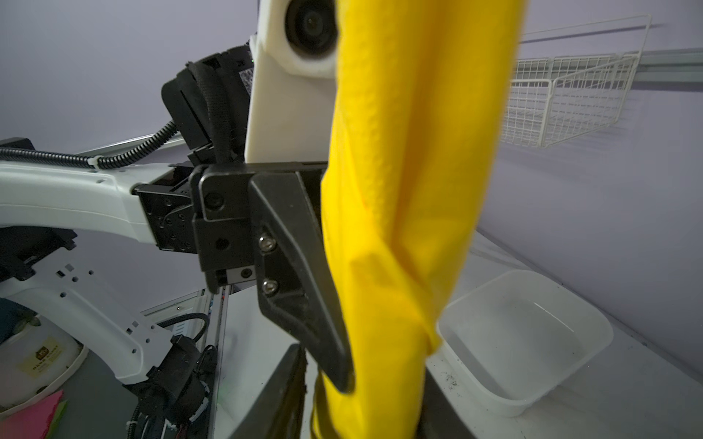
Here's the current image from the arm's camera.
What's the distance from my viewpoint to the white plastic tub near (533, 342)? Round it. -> It's about 17 in away.
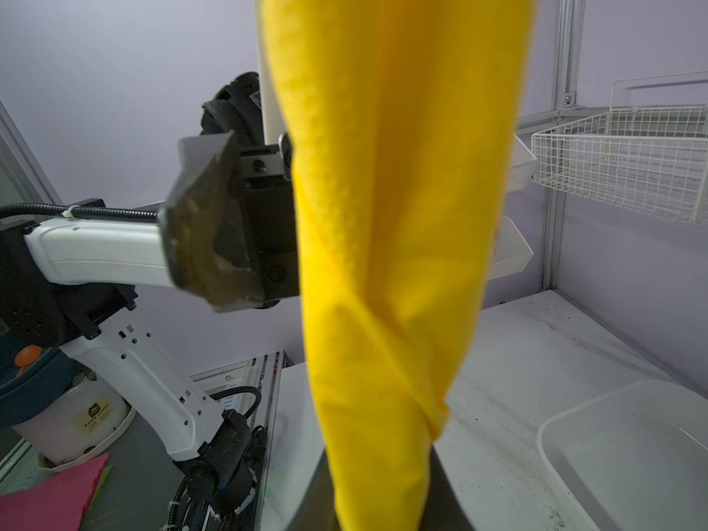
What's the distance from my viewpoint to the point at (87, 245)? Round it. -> It's about 11 in away.
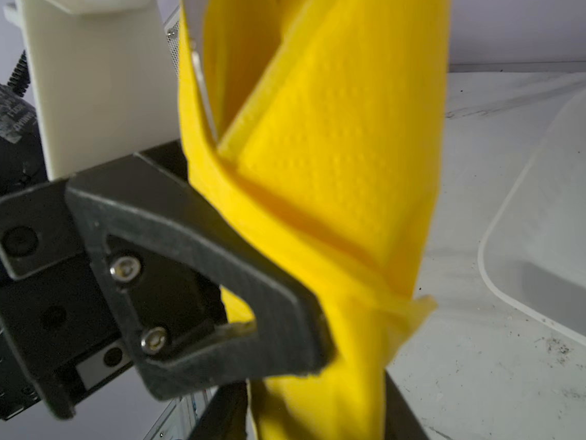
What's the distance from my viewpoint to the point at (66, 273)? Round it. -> It's about 4 in away.
